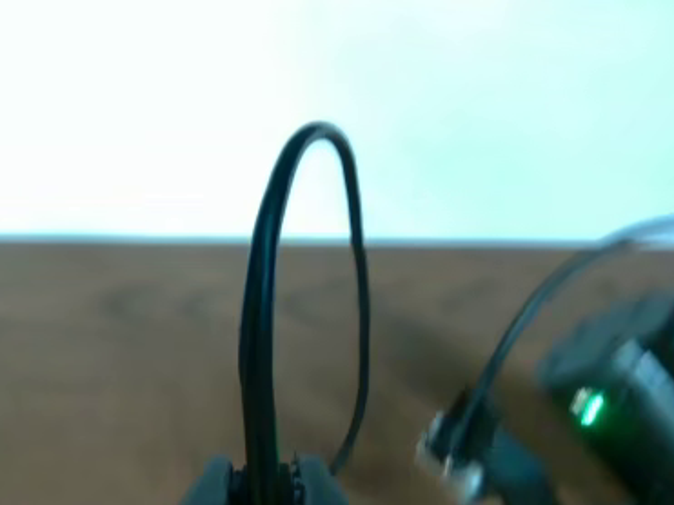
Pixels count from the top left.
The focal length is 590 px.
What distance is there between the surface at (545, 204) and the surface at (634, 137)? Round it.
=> about 12 cm
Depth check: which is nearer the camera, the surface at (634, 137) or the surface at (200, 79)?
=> the surface at (200, 79)
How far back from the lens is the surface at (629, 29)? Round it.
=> about 62 cm
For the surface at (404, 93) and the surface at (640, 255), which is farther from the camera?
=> the surface at (640, 255)
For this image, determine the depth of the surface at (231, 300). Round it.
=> about 67 cm
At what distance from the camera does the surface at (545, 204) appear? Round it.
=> about 79 cm
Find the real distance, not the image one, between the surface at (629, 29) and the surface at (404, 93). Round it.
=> about 22 cm
